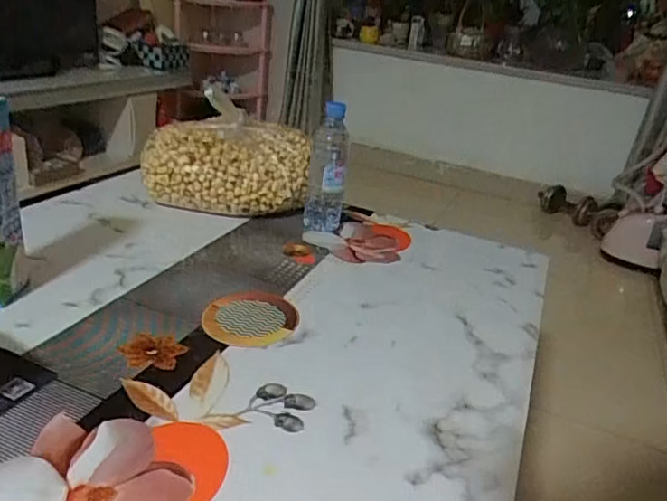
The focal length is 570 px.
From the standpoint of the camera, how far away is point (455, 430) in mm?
565

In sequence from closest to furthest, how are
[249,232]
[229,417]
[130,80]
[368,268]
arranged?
1. [229,417]
2. [368,268]
3. [249,232]
4. [130,80]

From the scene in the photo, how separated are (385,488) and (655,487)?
0.995 metres

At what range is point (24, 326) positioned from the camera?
63.6cm

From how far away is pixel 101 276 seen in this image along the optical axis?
76.3cm

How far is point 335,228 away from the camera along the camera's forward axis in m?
1.021

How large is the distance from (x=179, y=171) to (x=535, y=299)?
0.612 m

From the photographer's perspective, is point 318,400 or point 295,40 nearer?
point 318,400

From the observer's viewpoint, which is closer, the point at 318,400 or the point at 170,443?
the point at 170,443

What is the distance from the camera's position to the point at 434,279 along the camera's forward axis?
88.3cm

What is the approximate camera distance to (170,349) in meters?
0.634

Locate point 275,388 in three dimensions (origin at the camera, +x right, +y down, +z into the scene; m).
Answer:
(-0.060, 0.142, 0.587)

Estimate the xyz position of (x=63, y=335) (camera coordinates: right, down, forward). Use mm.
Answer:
(-302, 95, 639)

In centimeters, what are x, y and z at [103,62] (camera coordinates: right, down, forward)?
(-104.2, -84.9, 258.0)

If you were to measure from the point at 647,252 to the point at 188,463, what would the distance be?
7.829 ft

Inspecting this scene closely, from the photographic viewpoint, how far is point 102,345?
0.623 meters

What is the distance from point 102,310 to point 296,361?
0.247 m

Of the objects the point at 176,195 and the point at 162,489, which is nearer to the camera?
the point at 162,489

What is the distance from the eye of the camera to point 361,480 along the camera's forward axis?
491mm

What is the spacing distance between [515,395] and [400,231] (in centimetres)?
46.6

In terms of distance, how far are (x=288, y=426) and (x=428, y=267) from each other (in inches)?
17.75

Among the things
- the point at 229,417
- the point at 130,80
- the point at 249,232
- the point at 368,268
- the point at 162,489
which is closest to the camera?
the point at 162,489

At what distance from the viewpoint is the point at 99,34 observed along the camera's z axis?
8.372 feet
